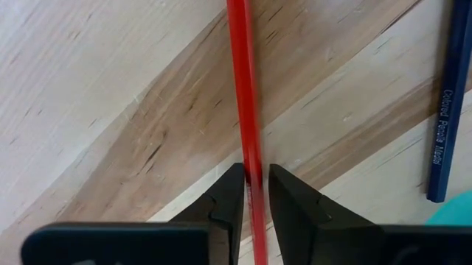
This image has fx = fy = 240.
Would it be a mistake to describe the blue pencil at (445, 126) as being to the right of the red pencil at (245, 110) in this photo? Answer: No.
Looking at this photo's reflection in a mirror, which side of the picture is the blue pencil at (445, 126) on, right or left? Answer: Left.
